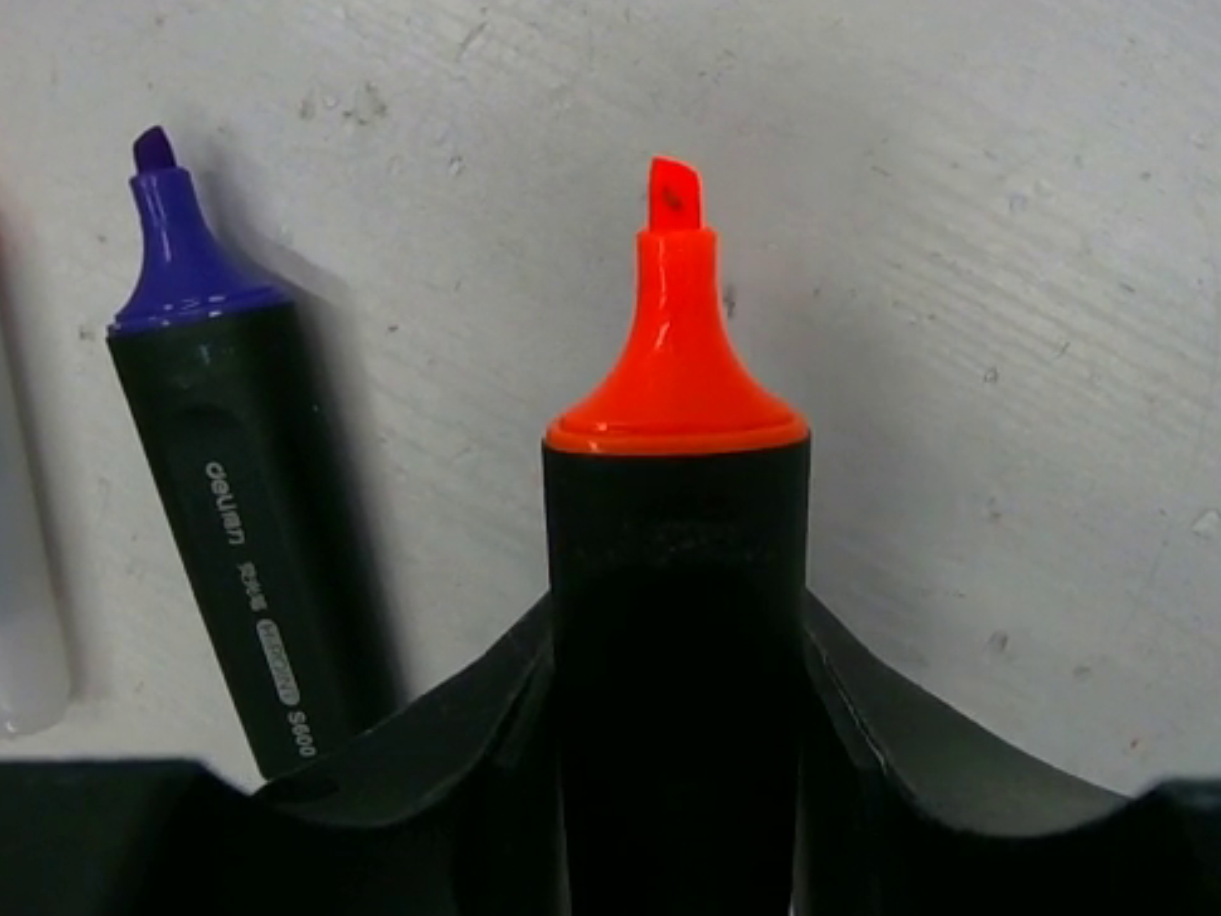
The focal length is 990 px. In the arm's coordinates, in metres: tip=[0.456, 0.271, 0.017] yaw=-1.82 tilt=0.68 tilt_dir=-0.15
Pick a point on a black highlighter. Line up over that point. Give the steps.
Black highlighter: pixel (675, 564)
Spot straight below the gripper: (678, 547)
Gap right in the picture ≈ 0.004 m
Gap up in the picture ≈ 0.013 m
Picture right, in the arm's axes = (cos(yaw), sin(yaw)) = (cos(-1.82), sin(-1.82)) = (-0.247, -0.969)
Picture up, in the arm's axes = (-sin(yaw), cos(yaw)) = (0.969, -0.247)
Move = gap right × picture right + gap up × picture up = 0.004 × (-0.247, -0.969) + 0.013 × (0.969, -0.247) = (0.012, -0.007) m
Target = tip + move = (0.456, 0.271) + (0.012, -0.007) = (0.468, 0.264) m
Length of the move = √(0.012² + (-0.007)²) = 0.014 m
Lined up to begin with (within 0.02 m)? 0.014 < 0.02, so yes
